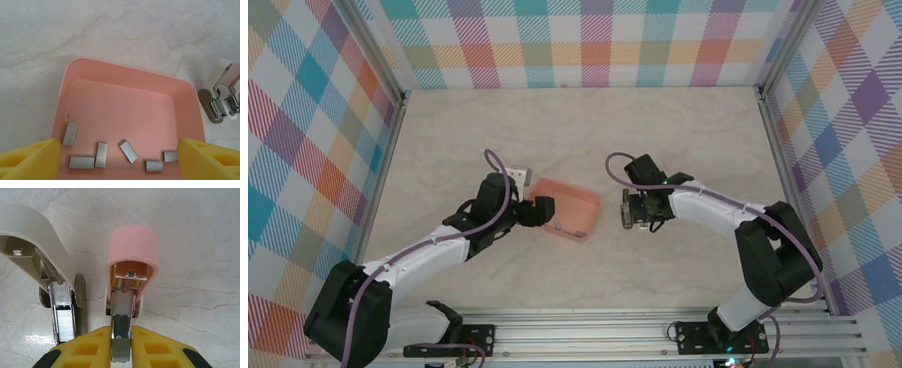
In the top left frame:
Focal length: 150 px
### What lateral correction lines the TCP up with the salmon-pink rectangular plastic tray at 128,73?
1.3 cm to the right

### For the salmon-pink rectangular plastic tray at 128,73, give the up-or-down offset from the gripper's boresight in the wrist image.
0.8 cm up

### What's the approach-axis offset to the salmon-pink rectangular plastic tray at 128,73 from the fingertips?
11.6 cm

